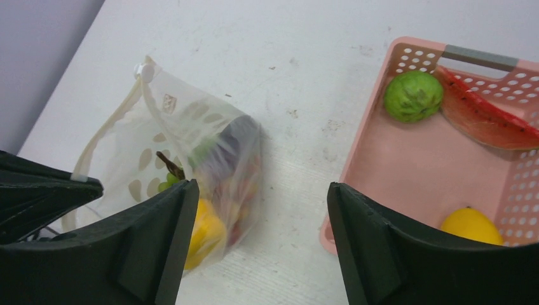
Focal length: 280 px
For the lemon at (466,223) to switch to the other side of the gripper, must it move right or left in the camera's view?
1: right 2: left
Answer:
2
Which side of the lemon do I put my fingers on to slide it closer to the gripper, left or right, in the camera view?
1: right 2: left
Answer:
1
